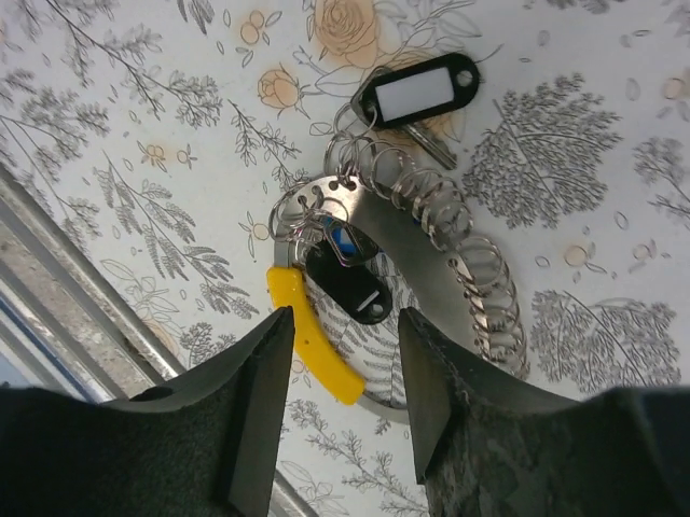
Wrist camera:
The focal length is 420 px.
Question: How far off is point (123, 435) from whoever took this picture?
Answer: 4.4 cm

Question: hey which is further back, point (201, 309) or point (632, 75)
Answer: Point (201, 309)

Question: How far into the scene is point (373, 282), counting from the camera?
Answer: 19.9 cm

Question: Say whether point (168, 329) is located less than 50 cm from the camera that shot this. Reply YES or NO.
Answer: YES

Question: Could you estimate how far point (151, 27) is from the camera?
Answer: 18.9 cm

